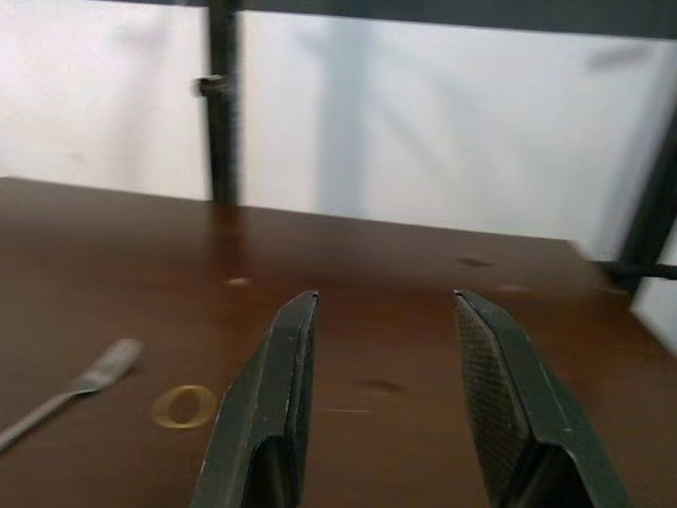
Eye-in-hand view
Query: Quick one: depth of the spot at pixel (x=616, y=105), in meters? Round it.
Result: Approximately 0.82 m.
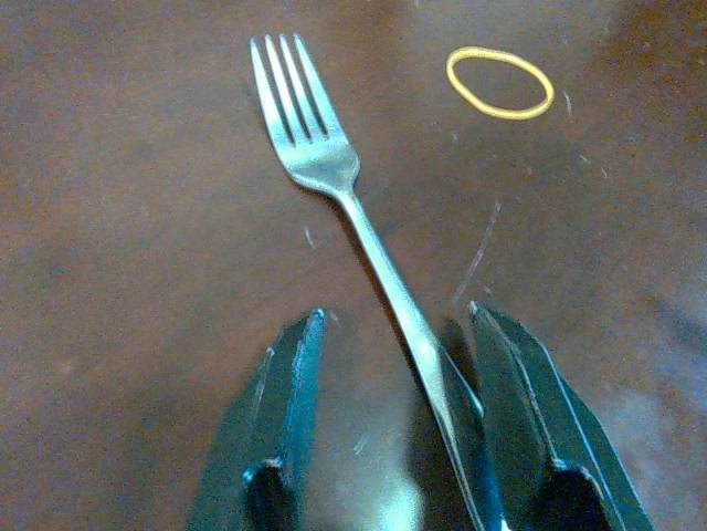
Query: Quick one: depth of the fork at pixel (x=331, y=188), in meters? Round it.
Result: Approximately 0.14 m.
